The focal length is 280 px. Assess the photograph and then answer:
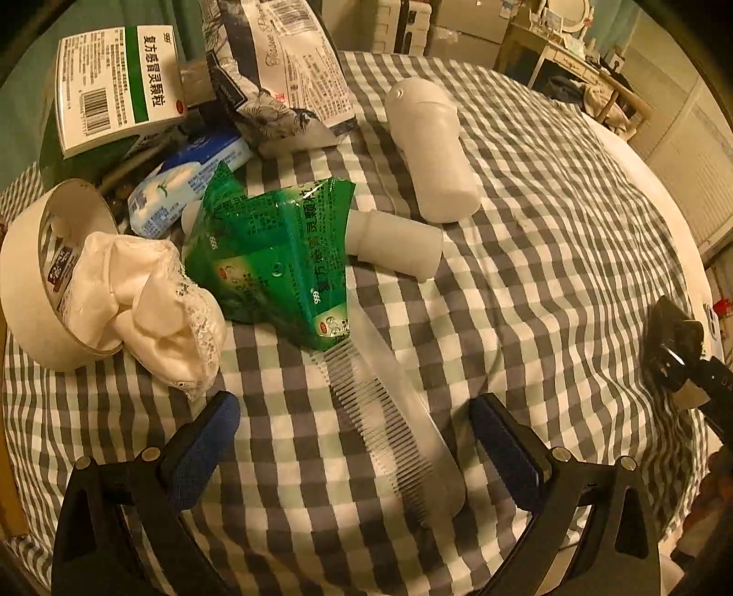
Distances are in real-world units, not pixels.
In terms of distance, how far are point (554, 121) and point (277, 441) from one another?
1.213 ft

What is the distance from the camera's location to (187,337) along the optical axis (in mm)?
82

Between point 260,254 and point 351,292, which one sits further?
point 351,292

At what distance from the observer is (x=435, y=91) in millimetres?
122

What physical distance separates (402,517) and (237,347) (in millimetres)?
95

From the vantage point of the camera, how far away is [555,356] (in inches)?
4.28

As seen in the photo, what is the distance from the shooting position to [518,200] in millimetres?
143

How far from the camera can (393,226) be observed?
0.372ft

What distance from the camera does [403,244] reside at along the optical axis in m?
0.114

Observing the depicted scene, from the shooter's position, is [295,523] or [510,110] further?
[510,110]

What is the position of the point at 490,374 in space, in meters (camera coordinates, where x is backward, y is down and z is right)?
(-0.104, 0.027, 0.055)

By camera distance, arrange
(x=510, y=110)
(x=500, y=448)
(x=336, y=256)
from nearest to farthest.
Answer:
1. (x=500, y=448)
2. (x=336, y=256)
3. (x=510, y=110)

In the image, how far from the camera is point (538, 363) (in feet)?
0.350

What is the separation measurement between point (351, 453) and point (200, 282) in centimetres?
8.9

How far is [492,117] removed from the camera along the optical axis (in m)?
0.177

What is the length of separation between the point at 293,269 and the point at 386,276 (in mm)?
44

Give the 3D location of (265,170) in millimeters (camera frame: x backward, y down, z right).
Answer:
(-136, -78, -52)

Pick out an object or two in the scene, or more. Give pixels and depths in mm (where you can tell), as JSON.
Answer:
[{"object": "crinkly green foil sachet", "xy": [274, 256], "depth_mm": 90}, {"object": "grey-and-green checked cloth", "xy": [549, 274], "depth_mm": 125}, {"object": "clear plastic comb", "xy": [403, 435]}]
